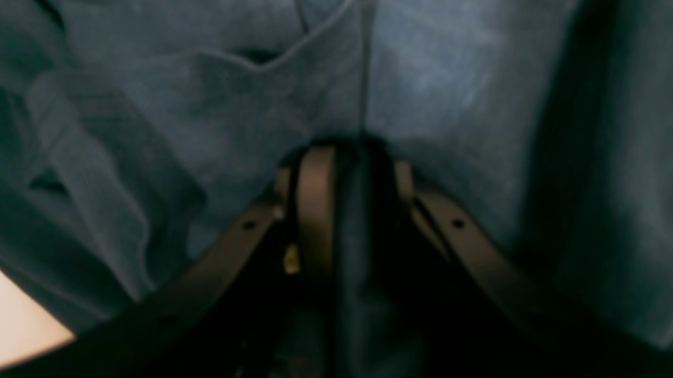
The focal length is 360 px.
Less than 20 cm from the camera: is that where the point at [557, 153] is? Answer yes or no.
yes

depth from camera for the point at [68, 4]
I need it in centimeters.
12

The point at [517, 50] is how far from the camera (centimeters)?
10

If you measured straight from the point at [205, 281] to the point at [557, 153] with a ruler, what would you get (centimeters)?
10

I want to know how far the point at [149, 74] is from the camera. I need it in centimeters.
12

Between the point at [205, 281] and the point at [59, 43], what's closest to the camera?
point at [205, 281]

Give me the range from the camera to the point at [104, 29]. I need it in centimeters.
12

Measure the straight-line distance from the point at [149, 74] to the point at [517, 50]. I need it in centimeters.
11

